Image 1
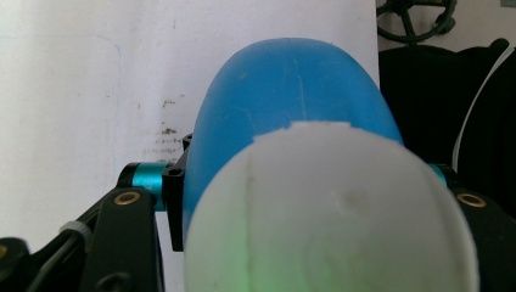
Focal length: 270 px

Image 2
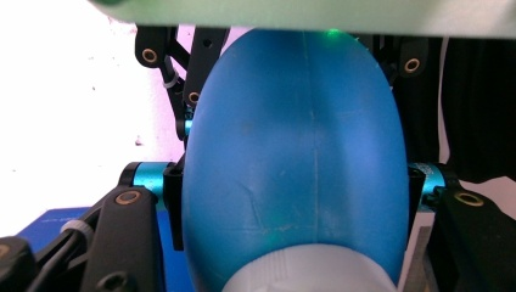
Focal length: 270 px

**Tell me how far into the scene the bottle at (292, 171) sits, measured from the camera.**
Approximately 2.5 inches

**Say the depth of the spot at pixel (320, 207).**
Approximately 2.4 inches

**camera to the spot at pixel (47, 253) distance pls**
Approximately 2.4 inches

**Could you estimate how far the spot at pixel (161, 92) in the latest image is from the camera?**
Approximately 11.6 inches

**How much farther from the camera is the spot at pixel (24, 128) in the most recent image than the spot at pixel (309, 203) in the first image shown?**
9.3 inches

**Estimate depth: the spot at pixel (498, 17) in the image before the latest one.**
Approximately 38.6 inches

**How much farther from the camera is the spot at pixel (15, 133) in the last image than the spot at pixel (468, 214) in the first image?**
8.7 inches

